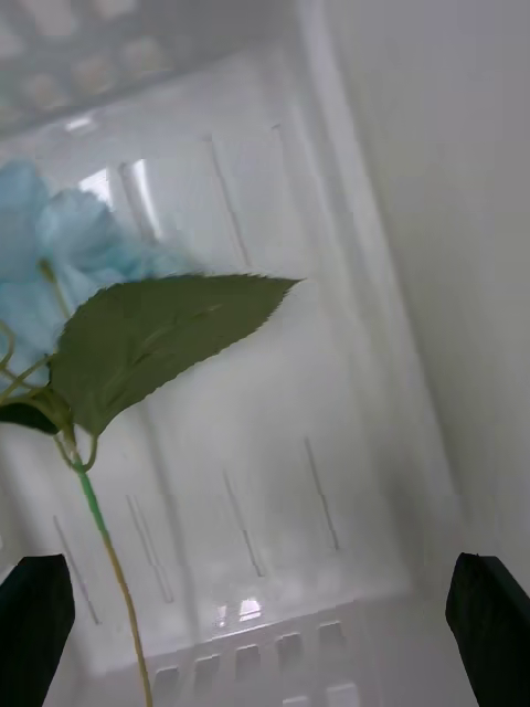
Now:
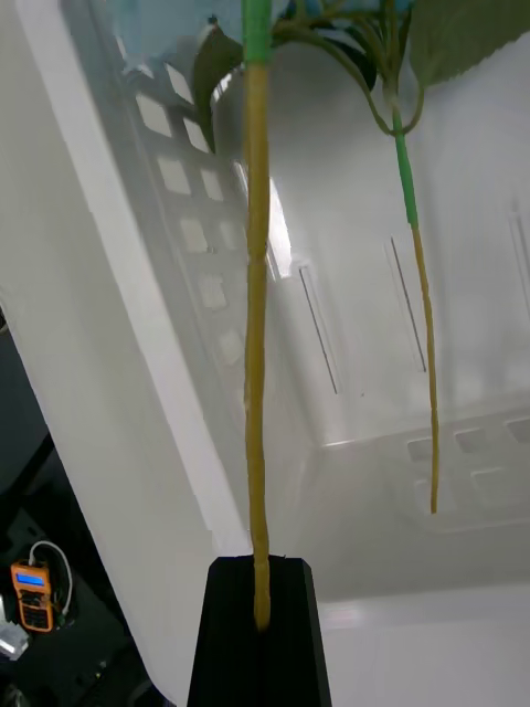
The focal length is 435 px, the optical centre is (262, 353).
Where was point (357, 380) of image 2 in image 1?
[113, 611]
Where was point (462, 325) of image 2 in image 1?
[198, 563]
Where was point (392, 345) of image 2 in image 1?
[141, 580]
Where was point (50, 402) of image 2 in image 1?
out of view
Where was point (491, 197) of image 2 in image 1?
[210, 461]
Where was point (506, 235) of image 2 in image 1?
[225, 491]
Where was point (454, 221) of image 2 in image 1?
[182, 479]
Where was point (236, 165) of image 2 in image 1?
out of view
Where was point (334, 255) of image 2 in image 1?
[83, 504]
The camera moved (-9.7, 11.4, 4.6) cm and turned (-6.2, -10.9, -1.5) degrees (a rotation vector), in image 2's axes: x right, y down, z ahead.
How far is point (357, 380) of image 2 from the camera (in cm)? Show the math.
In image 1: (113, 611)
Lens distortion: small
Without the rotation = (113, 611) rotated by (6.2, 10.9, 1.5) degrees = (201, 539)
Parallax in y = 539 - 380 = 159 px
Pixels from centre = 539 - 353 = 186 px
Depth = (focal length · move down - pixels from centre · move ahead) / parallax = (435 · 11.4 - 186 · 4.6) / 159 = (4959 - 855.6) / 159 = 4103.4 / 159 = 25.8 cm
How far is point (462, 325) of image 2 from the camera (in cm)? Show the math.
In image 1: (198, 563)
Lens distortion: small
Without the rotation = (198, 563) rotated by (6.2, 10.9, 1.5) degrees = (278, 505)
Parallax in x = 278 - 462 = -184 px
Pixels from centre = 278 - 262 = 16 px
Depth = (focal length · move right - pixels from centre · move ahead) / parallax = (435 · (-9.7) - 16 · 4.6) / (-184) = (-4219.5 - 73.6) / (-184) = -4293.1 / (-184) = 23.3 cm
